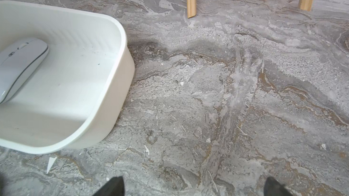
Shift the hand to face the white mouse seen at [10, 69]: how much over and up or down, in centimetres? Needs 27.1 centimetres left and 1.3 centimetres up to point at the white mouse seen at [10, 69].
From this vantage point, how far off is the white mouse seen at [10, 69], in centimetres? Around 23.6 centimetres.
